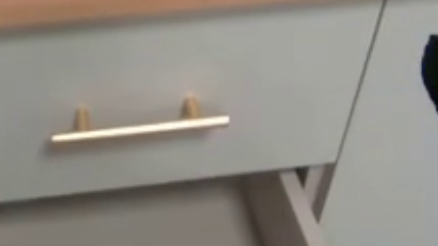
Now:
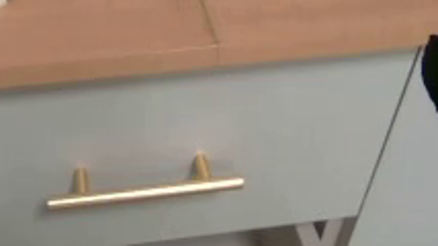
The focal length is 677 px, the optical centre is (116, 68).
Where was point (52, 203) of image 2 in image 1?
[56, 138]
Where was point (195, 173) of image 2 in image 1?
[185, 113]
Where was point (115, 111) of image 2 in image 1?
[113, 52]
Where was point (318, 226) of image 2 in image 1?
[300, 172]
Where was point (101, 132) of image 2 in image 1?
[100, 73]
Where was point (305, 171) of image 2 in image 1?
[287, 115]
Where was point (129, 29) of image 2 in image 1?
out of view
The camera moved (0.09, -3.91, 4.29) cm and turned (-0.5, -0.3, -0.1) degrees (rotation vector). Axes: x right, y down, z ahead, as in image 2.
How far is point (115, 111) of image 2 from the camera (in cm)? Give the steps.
Same point in image 1: (113, 52)
Lens distortion: small
With the camera's turn undone = (113, 52) rotated by (0.5, 0.3, 0.1) degrees = (117, 46)
Shift in y = 46 - 111 = -65 px
Pixels from centre = 46 - 68 = -22 px
Depth = (focal length * move down - pixels from centre * move ahead) / shift = (677 * (-3.91) - (-22) * 4.29) / (-65) = (-2647.07 - (-94.38)) / (-65) = -2552.69 / (-65) = 39.3 cm
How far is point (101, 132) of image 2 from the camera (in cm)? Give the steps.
Same point in image 1: (100, 73)
Lens distortion: small
With the camera's turn undone = (100, 73) rotated by (0.5, 0.3, 0.1) degrees = (104, 67)
Shift in y = 67 - 132 = -65 px
Pixels from centre = 67 - 68 = -1 px
Depth = (focal length * move down - pixels from centre * move ahead) / shift = (677 * (-3.91) - (-1) * 4.29) / (-65) = (-2647.07 - (-4.29)) / (-65) = -2642.78 / (-65) = 40.7 cm
